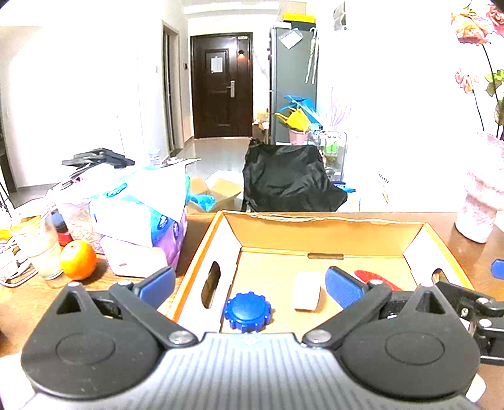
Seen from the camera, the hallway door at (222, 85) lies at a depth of 3.95m.
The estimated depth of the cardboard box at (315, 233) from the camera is 0.34m.
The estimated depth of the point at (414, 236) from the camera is 0.31m.
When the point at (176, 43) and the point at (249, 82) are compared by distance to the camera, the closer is the point at (176, 43).
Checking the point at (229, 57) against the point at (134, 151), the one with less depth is the point at (134, 151).
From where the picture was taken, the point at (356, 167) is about 1.63m away.
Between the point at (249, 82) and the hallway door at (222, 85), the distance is 0.50m.
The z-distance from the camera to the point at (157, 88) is 2.60m.
